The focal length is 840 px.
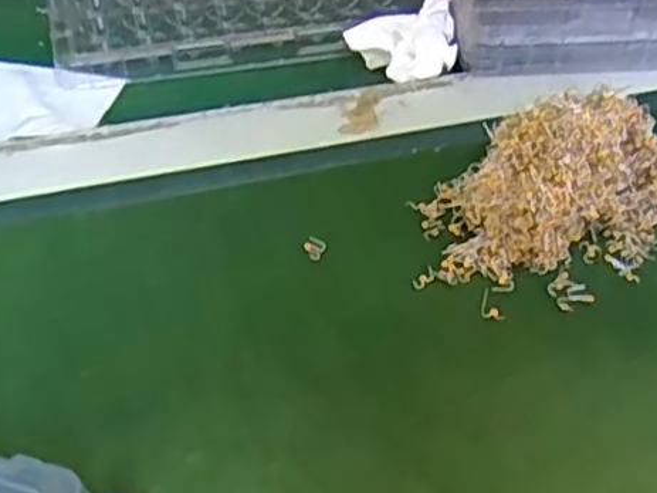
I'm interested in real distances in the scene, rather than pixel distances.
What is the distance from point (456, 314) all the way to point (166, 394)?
14.0cm

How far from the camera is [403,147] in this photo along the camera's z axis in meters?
0.49

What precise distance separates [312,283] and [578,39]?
0.25 metres

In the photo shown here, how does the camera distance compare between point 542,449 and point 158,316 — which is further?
point 158,316

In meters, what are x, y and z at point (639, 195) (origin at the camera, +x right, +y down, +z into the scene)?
(0.170, -0.028, 0.448)

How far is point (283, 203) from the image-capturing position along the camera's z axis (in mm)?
446

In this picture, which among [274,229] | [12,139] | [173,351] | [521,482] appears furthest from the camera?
[12,139]

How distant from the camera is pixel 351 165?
47.4 centimetres

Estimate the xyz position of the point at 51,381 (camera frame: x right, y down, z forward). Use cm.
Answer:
(-11.7, 5.7, 36.7)

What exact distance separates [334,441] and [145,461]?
7.7cm

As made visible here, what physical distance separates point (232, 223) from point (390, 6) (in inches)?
10.44

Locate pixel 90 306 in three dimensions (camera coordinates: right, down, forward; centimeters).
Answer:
(-10.9, 2.7, 39.6)

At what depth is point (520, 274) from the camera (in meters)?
0.42

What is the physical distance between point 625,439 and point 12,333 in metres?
0.27

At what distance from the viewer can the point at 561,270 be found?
0.42 metres

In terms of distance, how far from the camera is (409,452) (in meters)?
0.35

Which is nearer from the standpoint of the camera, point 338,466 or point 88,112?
point 338,466

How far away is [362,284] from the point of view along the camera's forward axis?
1.363 feet

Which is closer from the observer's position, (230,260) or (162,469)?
(162,469)

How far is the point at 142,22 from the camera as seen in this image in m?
0.58

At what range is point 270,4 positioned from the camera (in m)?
0.61

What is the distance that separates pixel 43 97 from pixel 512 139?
287 mm

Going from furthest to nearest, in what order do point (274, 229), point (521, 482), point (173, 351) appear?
point (274, 229) → point (173, 351) → point (521, 482)
